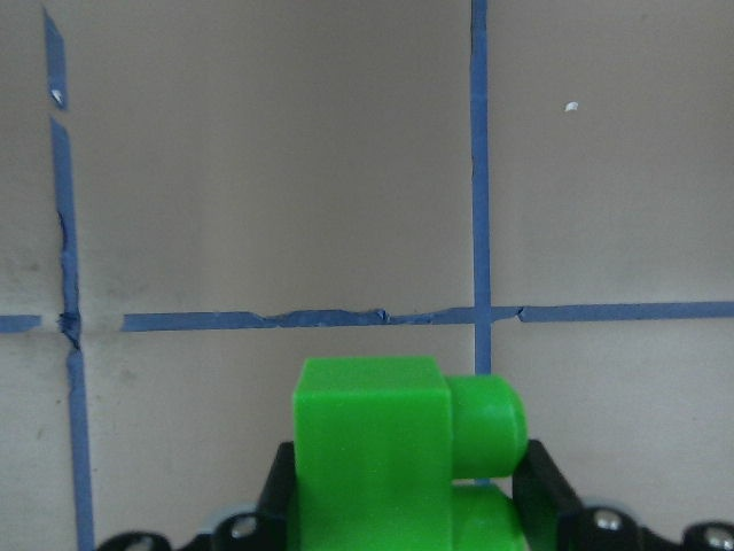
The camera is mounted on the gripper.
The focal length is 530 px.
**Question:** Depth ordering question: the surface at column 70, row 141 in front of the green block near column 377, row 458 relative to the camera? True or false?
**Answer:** False.

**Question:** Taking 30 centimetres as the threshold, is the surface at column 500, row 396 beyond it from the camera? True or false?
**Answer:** False.

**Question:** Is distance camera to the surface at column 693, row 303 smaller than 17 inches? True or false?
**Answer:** True.

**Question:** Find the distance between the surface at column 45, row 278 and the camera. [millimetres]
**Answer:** 306 millimetres.

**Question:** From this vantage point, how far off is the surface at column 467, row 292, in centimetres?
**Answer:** 32.3 centimetres.

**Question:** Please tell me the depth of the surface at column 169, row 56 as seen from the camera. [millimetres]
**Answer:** 301 millimetres.

